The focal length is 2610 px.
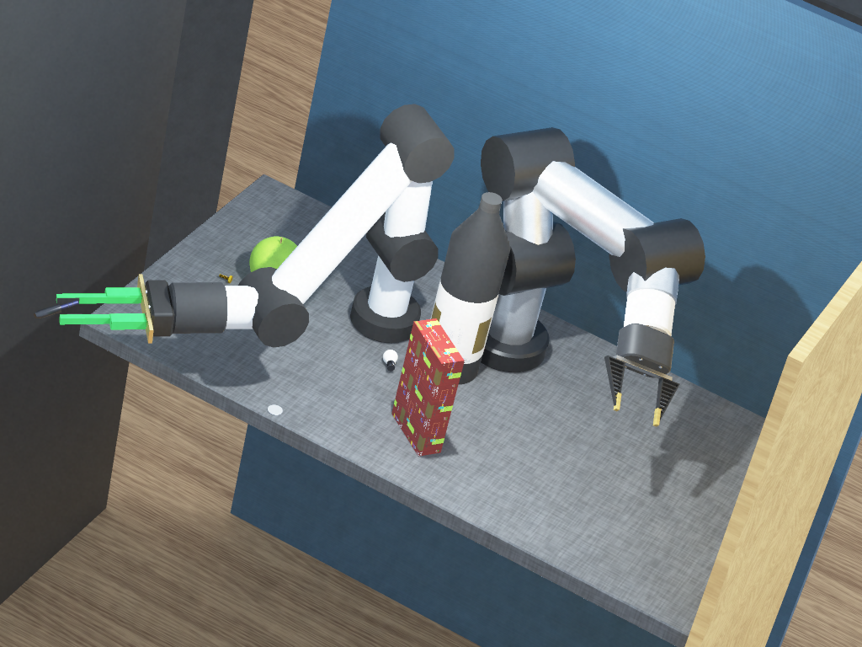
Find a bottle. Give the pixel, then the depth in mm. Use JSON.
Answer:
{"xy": [472, 282], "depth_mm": 3765}

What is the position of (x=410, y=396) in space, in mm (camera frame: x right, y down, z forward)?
(-29, 104, 3735)

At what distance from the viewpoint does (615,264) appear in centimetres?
380.3

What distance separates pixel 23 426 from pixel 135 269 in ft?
1.098

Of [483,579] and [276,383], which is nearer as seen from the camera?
[276,383]

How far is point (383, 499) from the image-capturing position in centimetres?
464.2

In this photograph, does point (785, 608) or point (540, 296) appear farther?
point (785, 608)

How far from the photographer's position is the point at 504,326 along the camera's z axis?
3909 mm

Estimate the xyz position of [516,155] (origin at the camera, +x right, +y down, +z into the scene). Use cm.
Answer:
(12.3, -24.2, 377.3)

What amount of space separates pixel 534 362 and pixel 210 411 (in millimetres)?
1275

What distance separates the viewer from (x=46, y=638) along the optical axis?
177.38 inches

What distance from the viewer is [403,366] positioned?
12.282ft

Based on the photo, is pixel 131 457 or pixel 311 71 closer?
pixel 131 457

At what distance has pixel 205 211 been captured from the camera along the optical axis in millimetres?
5450

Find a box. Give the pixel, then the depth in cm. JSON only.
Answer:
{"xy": [428, 387], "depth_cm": 368.0}

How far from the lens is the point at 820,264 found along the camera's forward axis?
3.969 meters

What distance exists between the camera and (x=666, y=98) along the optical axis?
3.961 meters

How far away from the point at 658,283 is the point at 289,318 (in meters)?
0.529

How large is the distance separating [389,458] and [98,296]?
470 mm
